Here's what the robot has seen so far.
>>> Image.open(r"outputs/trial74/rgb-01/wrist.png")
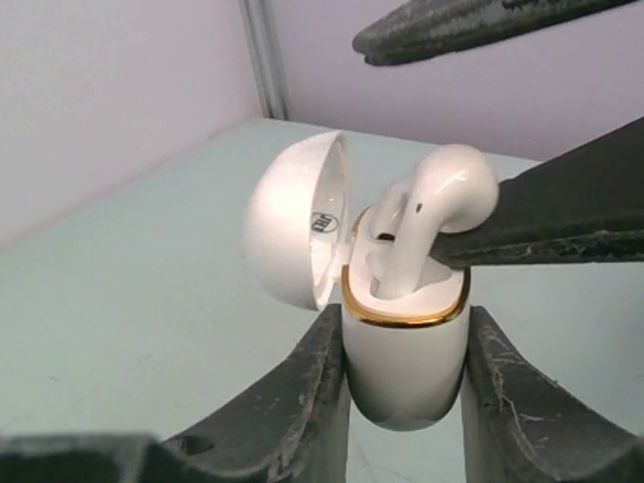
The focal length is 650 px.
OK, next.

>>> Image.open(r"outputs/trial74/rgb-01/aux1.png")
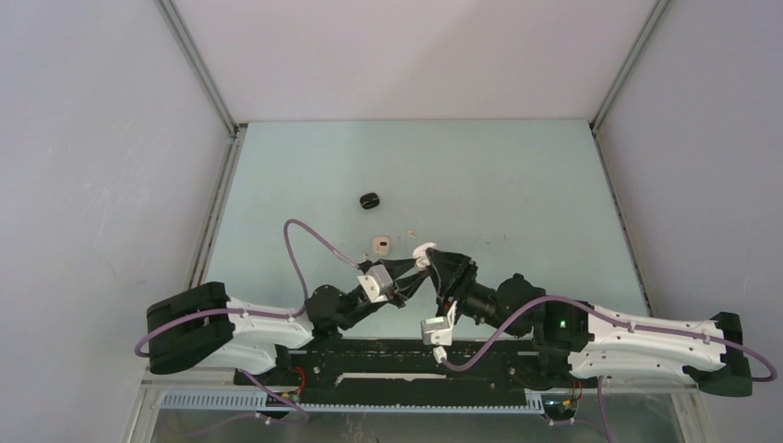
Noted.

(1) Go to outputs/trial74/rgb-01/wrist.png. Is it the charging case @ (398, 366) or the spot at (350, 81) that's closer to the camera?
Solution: the charging case @ (398, 366)
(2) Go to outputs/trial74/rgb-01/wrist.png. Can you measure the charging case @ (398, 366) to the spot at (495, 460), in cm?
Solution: around 2.9 centimetres
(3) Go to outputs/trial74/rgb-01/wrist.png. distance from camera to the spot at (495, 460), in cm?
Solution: around 7.9 centimetres
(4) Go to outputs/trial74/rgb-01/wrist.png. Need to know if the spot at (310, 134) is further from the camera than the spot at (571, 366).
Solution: yes
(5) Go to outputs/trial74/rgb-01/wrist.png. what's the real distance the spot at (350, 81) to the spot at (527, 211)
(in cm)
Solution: around 78.7 centimetres
